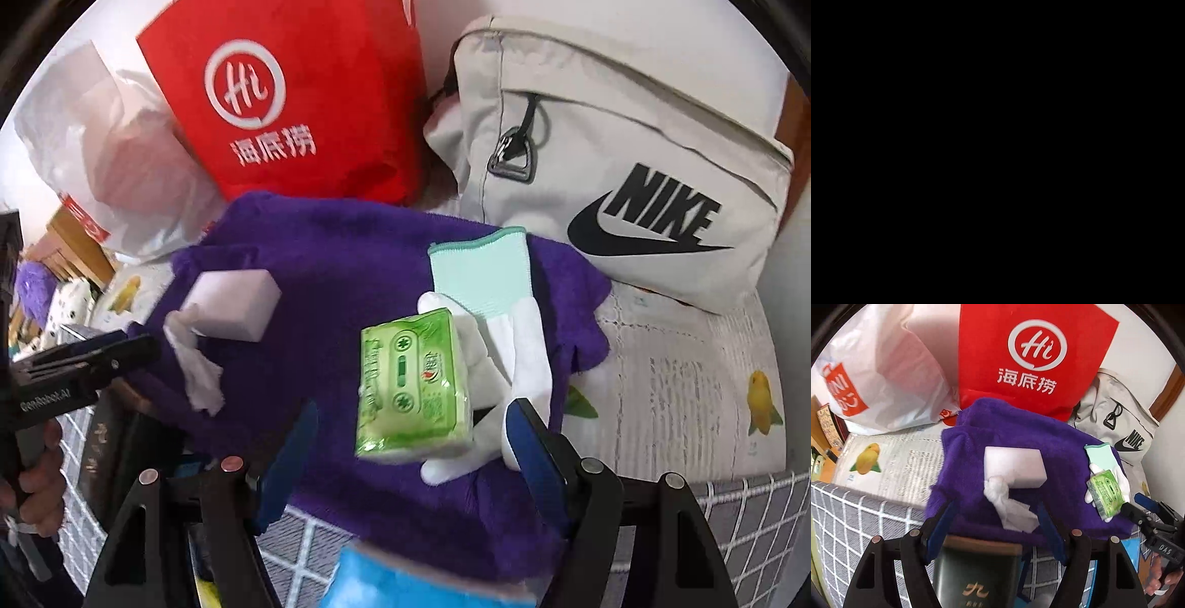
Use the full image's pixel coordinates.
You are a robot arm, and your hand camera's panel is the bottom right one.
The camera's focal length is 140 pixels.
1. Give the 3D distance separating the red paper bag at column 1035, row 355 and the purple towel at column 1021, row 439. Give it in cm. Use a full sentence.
A string stretched from the red paper bag at column 1035, row 355 to the purple towel at column 1021, row 439 would measure 14.4 centimeters.
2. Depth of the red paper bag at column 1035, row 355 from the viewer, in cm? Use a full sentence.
From the viewpoint of this photo, the red paper bag at column 1035, row 355 is 15.5 centimeters away.
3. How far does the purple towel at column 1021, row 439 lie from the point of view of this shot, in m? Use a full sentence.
Looking through the camera, the purple towel at column 1021, row 439 is about 0.243 meters away.
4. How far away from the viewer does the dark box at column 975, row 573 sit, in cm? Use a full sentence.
In this image, the depth of the dark box at column 975, row 573 is roughly 9.6 centimeters.
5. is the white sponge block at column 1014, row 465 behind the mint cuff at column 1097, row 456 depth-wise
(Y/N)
N
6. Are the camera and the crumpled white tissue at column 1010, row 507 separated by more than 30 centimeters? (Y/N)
N
